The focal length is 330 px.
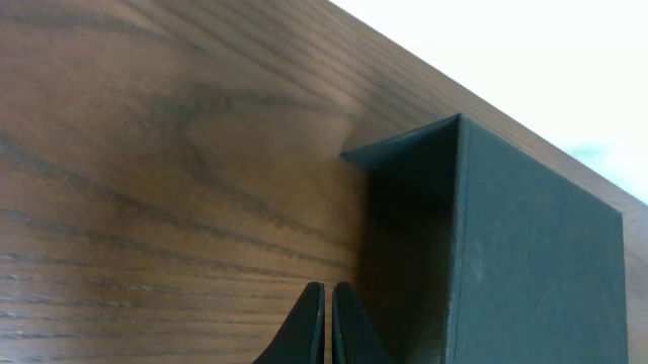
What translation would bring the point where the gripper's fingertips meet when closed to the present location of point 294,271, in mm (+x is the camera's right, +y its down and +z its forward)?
(-16, 13, 76)

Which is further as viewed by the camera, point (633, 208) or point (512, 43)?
point (633, 208)

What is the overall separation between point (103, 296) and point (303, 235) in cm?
9.0

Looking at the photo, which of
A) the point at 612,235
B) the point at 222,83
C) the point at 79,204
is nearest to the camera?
the point at 79,204

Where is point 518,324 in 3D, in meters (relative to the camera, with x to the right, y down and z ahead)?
(0.082, 0.061, 0.139)

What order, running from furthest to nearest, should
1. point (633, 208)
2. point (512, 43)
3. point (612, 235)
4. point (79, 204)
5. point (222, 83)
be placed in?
point (633, 208) → point (512, 43) → point (612, 235) → point (222, 83) → point (79, 204)

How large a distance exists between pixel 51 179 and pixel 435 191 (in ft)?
0.66

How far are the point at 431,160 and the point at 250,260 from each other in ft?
0.34

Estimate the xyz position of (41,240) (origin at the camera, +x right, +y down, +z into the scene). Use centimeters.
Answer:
(-10.1, 2.0, 11.4)

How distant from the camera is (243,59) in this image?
165mm

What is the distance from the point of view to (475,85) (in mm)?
287

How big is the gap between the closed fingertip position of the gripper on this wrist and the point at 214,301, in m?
0.07

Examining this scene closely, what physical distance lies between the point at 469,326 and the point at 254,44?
6.31 inches

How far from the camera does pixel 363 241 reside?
200 mm

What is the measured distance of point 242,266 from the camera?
0.15m

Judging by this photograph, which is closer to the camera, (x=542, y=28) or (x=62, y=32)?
(x=62, y=32)

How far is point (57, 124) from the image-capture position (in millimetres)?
120

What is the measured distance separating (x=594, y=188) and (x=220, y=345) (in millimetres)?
512

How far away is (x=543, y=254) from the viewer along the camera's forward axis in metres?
0.16

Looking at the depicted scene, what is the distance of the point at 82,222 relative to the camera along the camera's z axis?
122 millimetres

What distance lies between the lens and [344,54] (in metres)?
0.20

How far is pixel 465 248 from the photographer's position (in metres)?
0.12

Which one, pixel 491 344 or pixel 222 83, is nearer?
pixel 491 344

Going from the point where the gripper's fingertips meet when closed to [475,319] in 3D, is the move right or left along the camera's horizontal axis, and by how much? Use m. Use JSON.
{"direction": "right", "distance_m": 0.056}

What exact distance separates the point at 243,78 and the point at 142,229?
0.277 feet

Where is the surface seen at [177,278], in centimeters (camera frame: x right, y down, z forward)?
(-6.3, 4.1, 13.9)

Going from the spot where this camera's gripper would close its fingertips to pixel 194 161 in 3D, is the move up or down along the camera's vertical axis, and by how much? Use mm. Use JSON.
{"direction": "up", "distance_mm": 43}
